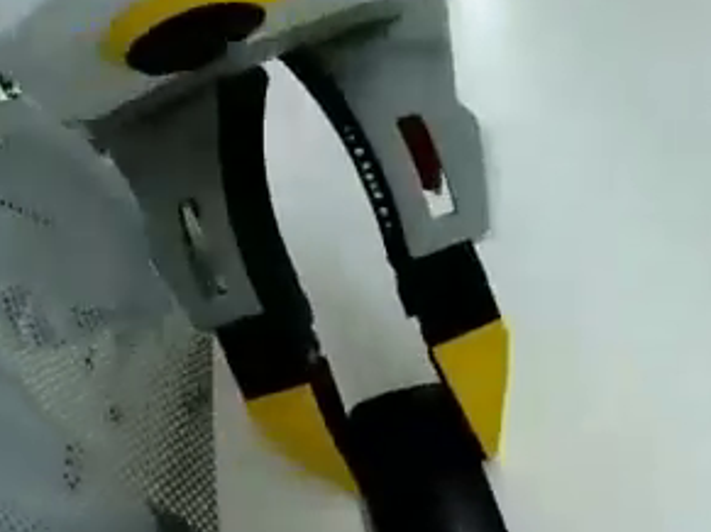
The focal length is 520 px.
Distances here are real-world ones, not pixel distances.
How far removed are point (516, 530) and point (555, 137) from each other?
0.213 meters

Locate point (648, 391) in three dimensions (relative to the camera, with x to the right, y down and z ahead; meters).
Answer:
(0.096, 0.040, 0.145)

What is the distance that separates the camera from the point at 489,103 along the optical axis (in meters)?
0.314

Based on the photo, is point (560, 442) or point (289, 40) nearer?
point (289, 40)

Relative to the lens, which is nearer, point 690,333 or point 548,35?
point 690,333

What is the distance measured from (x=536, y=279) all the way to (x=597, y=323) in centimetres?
3.3

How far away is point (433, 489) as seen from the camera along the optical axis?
138mm

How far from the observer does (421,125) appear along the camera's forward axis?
0.114 m

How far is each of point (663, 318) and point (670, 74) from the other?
230 mm

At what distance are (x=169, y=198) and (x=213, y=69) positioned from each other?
0.034 m

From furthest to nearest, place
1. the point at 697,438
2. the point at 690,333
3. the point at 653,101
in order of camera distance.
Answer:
the point at 653,101, the point at 690,333, the point at 697,438

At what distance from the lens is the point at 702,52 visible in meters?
0.313

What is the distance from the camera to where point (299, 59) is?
111mm

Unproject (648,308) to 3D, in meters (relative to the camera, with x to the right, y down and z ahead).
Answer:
(0.108, 0.014, 0.168)

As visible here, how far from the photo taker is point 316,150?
333 millimetres

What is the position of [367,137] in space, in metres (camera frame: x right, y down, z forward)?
(0.002, -0.029, 0.116)

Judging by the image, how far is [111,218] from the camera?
247 mm

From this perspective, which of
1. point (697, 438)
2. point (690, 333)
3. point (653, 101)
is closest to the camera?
point (697, 438)

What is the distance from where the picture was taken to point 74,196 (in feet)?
0.748

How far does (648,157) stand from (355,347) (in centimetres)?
17.8

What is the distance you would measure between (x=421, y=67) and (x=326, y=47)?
0.022m

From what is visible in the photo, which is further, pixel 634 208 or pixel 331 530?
pixel 634 208

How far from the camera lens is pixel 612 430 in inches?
5.55
